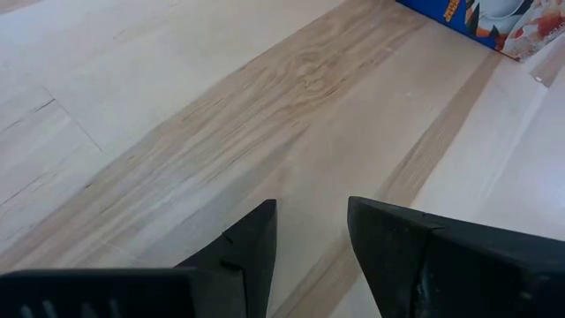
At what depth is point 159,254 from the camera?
10.5 cm

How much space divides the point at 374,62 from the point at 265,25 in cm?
6.4

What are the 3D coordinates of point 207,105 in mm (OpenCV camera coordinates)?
(-36, -26, 132)

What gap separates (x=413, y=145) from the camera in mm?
139

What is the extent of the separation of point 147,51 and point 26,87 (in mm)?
51

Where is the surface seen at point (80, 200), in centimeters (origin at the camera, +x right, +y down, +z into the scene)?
(-7.7, 1.4, 10.7)

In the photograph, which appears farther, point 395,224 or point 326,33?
point 326,33

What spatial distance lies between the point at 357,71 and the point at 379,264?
0.360 feet

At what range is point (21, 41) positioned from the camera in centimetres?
12.6

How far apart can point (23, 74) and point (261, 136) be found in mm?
104

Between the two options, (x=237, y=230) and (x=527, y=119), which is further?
(x=527, y=119)

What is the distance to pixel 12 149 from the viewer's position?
0.357 ft

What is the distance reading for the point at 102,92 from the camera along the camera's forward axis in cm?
12.5

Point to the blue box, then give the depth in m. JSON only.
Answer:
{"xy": [494, 21], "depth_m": 0.172}

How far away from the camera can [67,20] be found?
135 millimetres

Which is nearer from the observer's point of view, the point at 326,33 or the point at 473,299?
the point at 473,299

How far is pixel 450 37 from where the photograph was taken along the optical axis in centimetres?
17.8

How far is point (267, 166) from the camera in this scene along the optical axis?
125 mm
